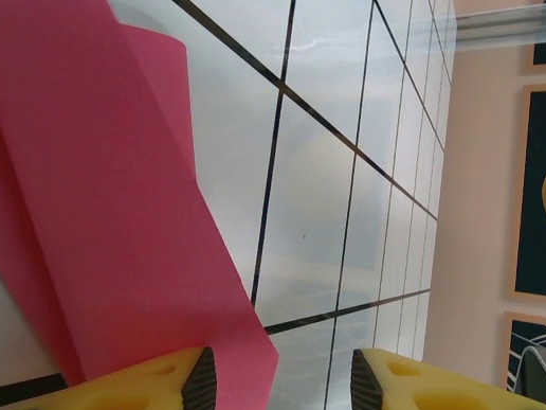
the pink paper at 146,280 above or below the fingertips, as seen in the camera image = above
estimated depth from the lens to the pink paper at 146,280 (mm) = 98
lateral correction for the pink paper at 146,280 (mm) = 32 to the left
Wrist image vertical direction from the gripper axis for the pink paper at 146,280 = up
